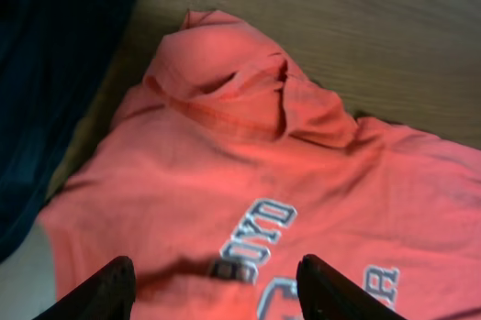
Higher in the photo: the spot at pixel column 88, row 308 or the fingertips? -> the fingertips
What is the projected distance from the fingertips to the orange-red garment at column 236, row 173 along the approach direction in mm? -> 161 mm
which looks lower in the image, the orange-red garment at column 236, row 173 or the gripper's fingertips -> the gripper's fingertips
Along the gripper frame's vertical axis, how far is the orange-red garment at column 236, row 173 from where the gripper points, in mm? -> down: 49 mm
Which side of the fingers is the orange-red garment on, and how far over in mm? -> right: 18 mm
